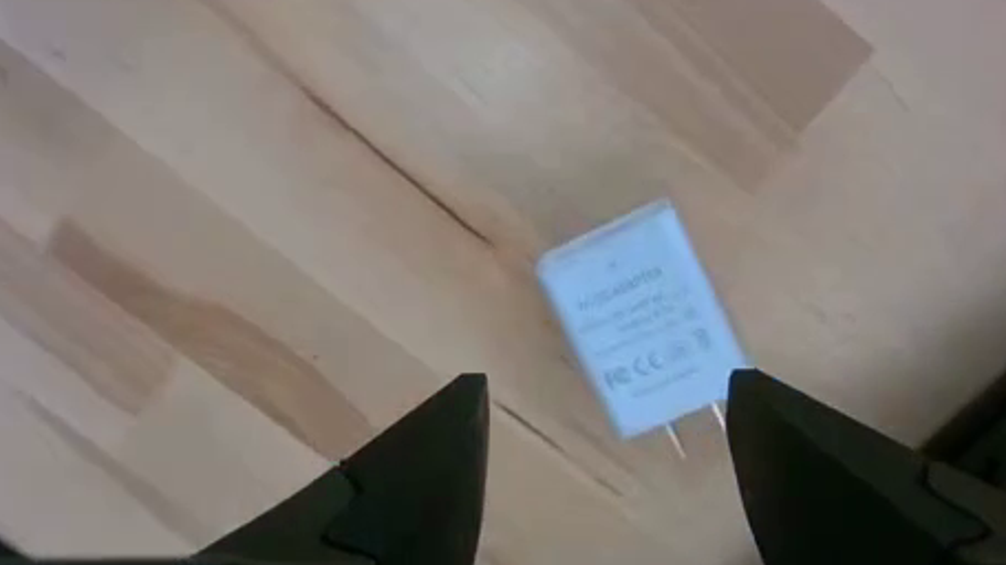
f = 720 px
grip width for the white charger (cm) ... 3.5
approx. length of the white charger (cm) ... 5.1
